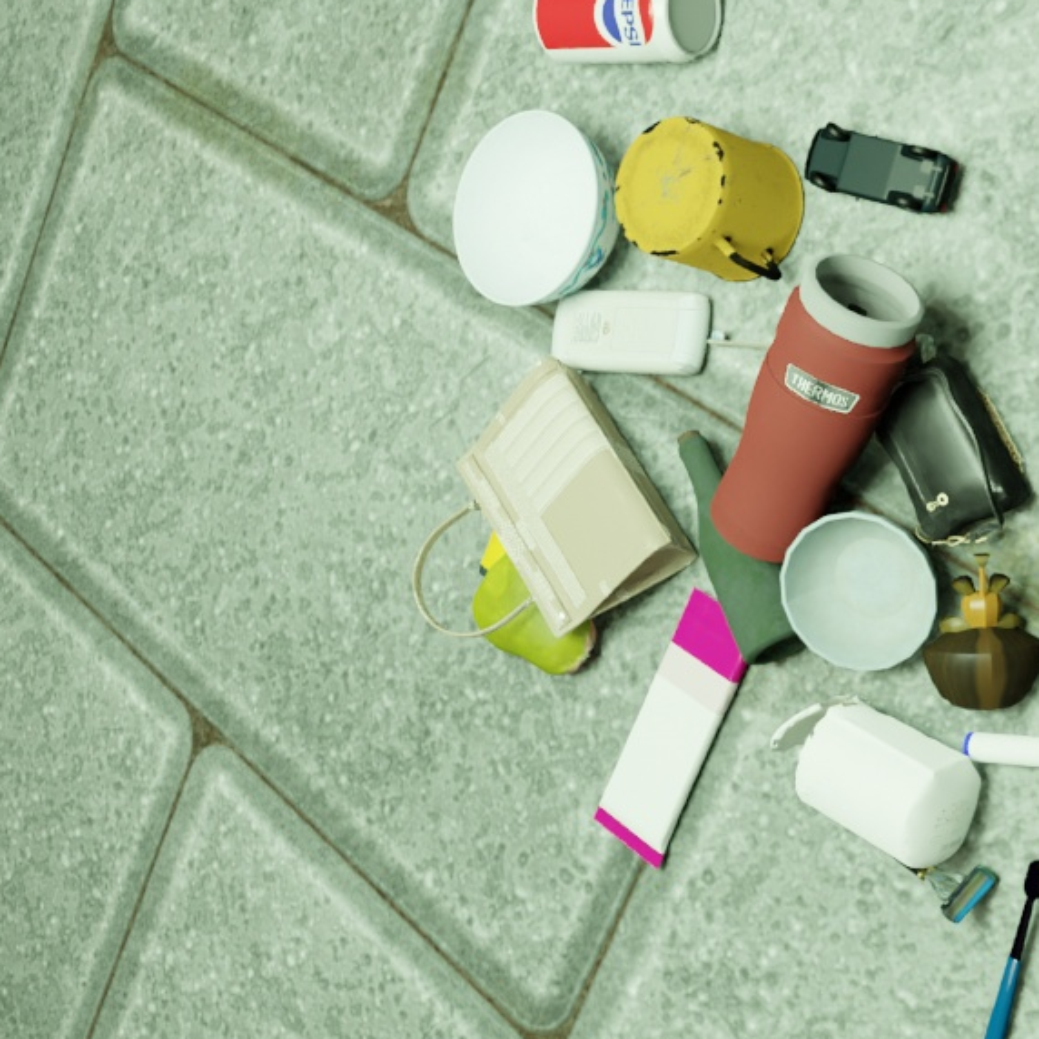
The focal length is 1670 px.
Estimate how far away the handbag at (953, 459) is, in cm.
106.6
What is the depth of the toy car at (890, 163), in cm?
111.0
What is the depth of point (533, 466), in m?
1.283
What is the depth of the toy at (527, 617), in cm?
126.7
